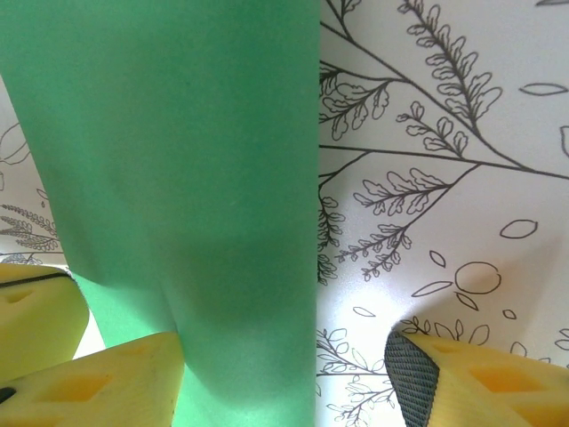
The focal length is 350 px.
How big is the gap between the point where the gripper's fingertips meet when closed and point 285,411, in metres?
0.020

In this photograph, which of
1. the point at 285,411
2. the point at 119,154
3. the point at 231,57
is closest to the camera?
the point at 231,57

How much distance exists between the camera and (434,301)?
0.266 feet

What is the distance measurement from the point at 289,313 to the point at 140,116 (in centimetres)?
5.3

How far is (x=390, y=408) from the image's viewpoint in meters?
0.102

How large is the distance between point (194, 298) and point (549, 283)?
0.251ft

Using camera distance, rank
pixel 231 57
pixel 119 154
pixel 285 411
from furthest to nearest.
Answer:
pixel 285 411 → pixel 119 154 → pixel 231 57

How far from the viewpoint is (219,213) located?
2.68 inches

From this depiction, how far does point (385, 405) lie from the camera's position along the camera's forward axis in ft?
0.334

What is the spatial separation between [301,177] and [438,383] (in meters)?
0.050

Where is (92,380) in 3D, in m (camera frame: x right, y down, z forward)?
(-0.039, 0.034, 0.069)

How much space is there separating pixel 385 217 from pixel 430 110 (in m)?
0.024

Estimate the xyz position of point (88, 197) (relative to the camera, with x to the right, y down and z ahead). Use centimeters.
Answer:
(-5.2, -0.4, 9.0)

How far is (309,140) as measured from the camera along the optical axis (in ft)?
0.214

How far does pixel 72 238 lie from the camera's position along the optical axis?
10.4 centimetres

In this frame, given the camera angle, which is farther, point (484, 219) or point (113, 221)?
point (113, 221)

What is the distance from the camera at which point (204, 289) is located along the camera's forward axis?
77 mm

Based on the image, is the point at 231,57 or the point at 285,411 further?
the point at 285,411

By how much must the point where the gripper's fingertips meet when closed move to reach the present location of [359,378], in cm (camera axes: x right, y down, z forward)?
(2.0, 1.2, 0.7)

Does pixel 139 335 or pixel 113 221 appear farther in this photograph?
pixel 139 335

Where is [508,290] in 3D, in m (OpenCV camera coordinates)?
(0.048, 0.017, 0.074)

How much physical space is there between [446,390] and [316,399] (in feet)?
0.178

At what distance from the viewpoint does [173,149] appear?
2.61 inches

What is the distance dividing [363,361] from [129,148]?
8.1 centimetres

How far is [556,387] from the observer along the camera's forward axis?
0.061m

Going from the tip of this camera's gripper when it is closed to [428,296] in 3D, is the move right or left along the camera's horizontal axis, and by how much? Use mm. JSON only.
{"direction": "right", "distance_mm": 32}

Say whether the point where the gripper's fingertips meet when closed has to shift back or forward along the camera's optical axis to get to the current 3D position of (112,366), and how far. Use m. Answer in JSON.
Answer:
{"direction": "back", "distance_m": 0.023}
